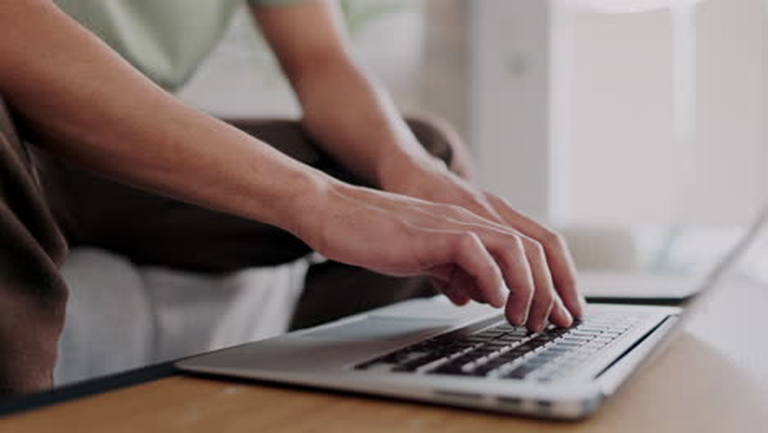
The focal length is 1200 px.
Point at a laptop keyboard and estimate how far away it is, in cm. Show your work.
Position in the image: (509, 351)
Edge pixels: (355, 368), (644, 315)
Span in pixels = sqrt((644 - 355)^2 + (368 - 315)^2) = 294 px
Real span: about 20.0 cm
Depth = focal length * real span / span in pixels = 1200 * 20.0 / 294 = 81.6 cm
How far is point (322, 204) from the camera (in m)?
0.897
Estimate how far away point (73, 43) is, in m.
0.906
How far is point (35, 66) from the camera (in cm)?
89.4
